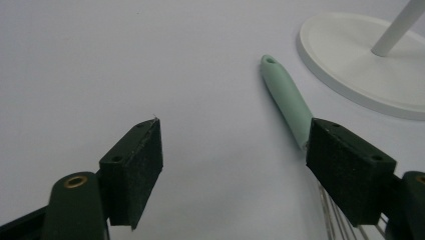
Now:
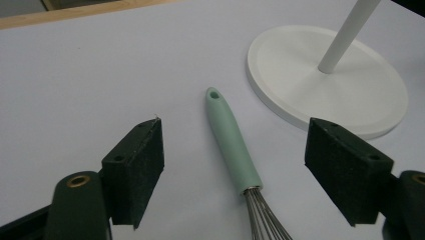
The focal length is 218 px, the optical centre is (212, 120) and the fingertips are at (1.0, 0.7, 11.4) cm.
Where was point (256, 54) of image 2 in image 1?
[308, 32]
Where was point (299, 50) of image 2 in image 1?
[351, 34]
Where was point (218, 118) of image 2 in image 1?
[276, 78]
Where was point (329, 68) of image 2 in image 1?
[383, 52]
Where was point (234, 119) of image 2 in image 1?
[292, 80]
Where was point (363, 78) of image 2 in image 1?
[420, 64]
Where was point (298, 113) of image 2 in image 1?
[351, 85]
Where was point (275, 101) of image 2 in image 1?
[328, 73]
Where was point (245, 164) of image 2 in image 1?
[307, 119]
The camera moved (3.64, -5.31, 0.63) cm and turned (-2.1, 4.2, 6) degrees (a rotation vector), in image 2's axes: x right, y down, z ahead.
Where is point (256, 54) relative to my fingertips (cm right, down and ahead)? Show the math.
In image 1: (308, 32)
Lens distortion: small
Without the rotation = (308, 32) rotated by (2.1, -4.2, -6) degrees = (281, 16)
Disparity in y = 16 - 54 = -38 px
Pixels from centre = 16 - 120 = -104 px
Depth = (focal length * move down - pixels from centre * move ahead) / disparity = (218 * (-5.31) - (-104) * 0.63) / (-38) = (-1157.58 - (-65.52)) / (-38) = -1092.06 / (-38) = 28.7 cm
Right of the camera = (x - centre x) * depth / focal length = (256 - 212) * 28.7 / 218 = 5.8 cm
Down from the camera = (y - centre y) * depth / focal length = (54 - 120) * 28.7 / 218 = -8.7 cm
From the fingertips = (right, down, depth) - fingertips = (5.8, -8.7, 28.7) - (1.0, 0.7, 11.4) = (4.8, -9.4, 17.3) cm
Would the fingertips close on that exact spot? no
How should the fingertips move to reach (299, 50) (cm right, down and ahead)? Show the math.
In image 1: (351, 34)
Lens distortion: small
Without the rotation = (351, 34) rotated by (2.1, -4.2, -6) degrees = (322, 15)
Disparity in y = 15 - 50 = -35 px
Pixels from centre = 15 - 120 = -105 px
Depth = (focal length * move down - pixels from centre * move ahead) / disparity = (218 * (-5.31) - (-105) * 0.63) / (-35) = (-1157.58 - (-66.15)) / (-35) = -1091.43 / (-35) = 31.2 cm
Right of the camera = (x - centre x) * depth / focal length = (299 - 212) * 31.2 / 218 = 12.5 cm
Down from the camera = (y - centre y) * depth / focal length = (50 - 120) * 31.2 / 218 = -10.0 cm
From the fingertips = (right, down, depth) - fingertips = (12.5, -10.0, 31.2) - (1.0, 0.7, 11.4) = (11.5, -10.7, 19.8) cm
Would the fingertips close on that exact spot? no
